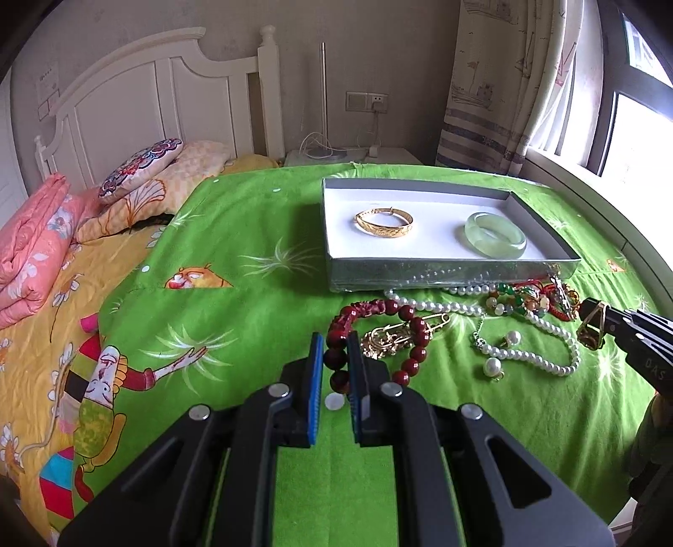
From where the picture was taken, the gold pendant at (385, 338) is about 165 mm away.
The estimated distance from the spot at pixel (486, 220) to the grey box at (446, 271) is 143 mm.
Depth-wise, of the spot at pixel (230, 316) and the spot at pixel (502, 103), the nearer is the spot at pixel (230, 316).
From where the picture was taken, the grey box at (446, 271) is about 192 mm away.
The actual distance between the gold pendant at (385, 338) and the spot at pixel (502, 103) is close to 906 mm.
